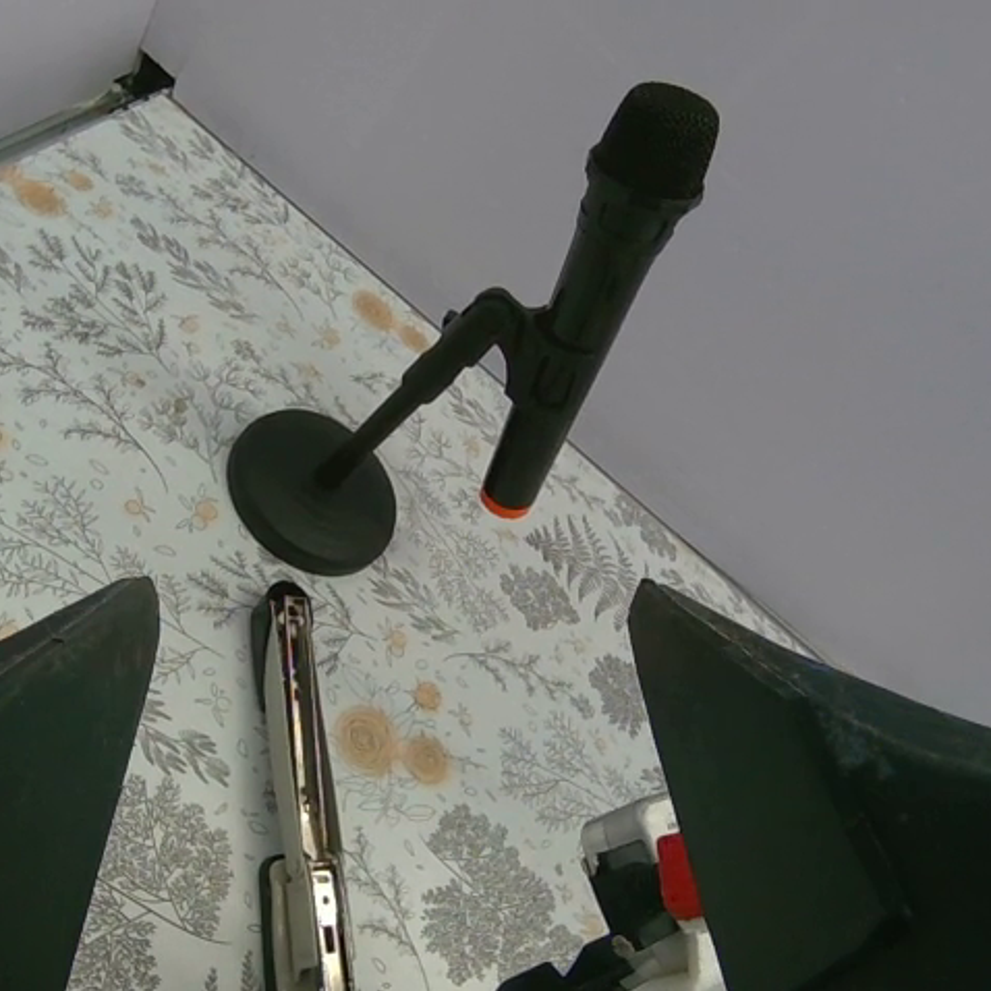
Pick whichever of the round stand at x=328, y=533 and the stapler is closer to the fingertips.
=> stapler
Along the approach direction, how far must the gripper still advance to reach the black microphone at x=647, y=166 (m)? Just the number.
=> 0.223
which way to nudge the arm for the black microphone at x=647, y=166, left or right
=> right
